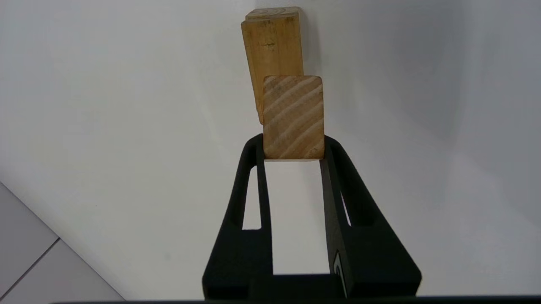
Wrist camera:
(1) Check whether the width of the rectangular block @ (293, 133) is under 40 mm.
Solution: Yes.
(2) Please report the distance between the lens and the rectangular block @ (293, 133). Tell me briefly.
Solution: From the viewpoint of this photo, the rectangular block @ (293, 133) is 107 mm away.
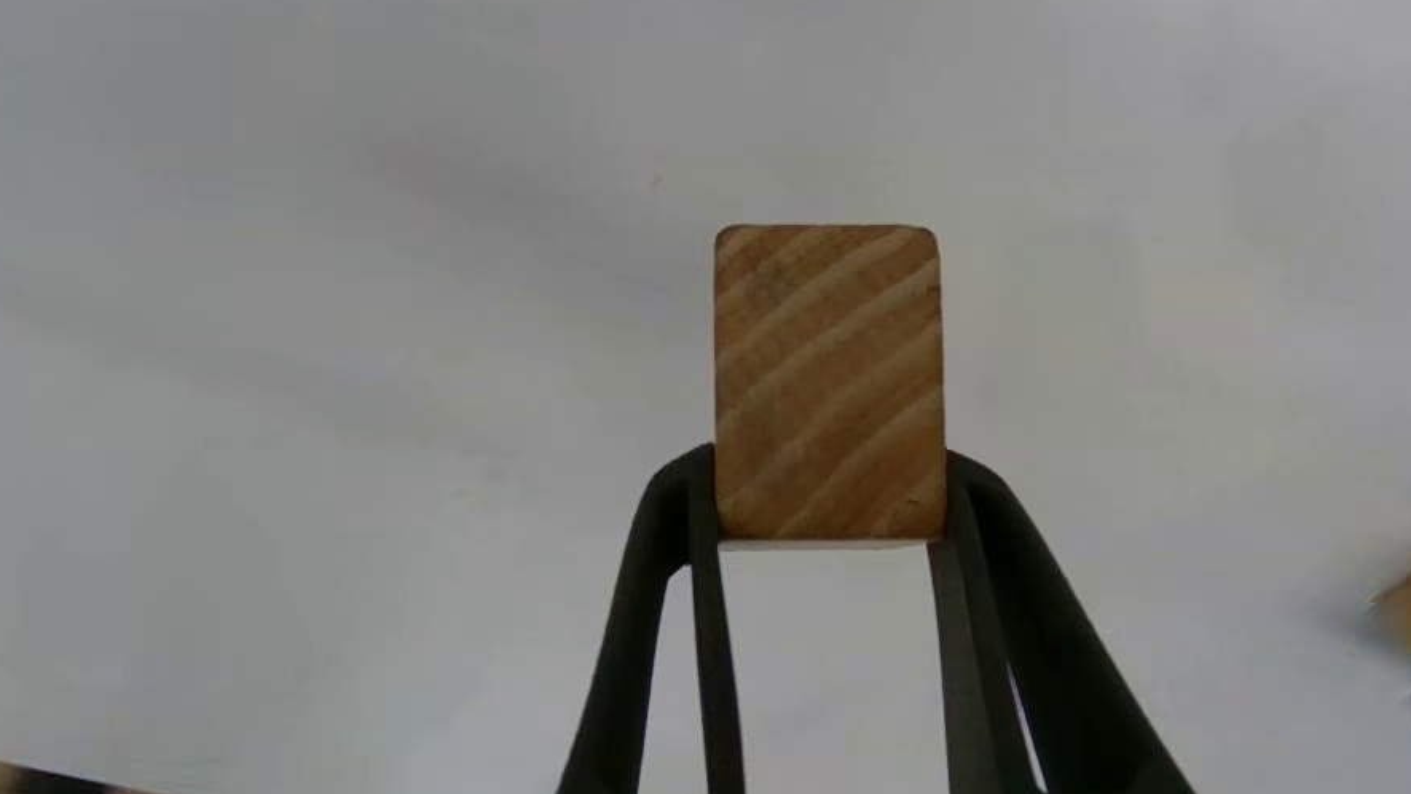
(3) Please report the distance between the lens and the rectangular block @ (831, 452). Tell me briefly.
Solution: From the viewpoint of this photo, the rectangular block @ (831, 452) is 105 mm away.
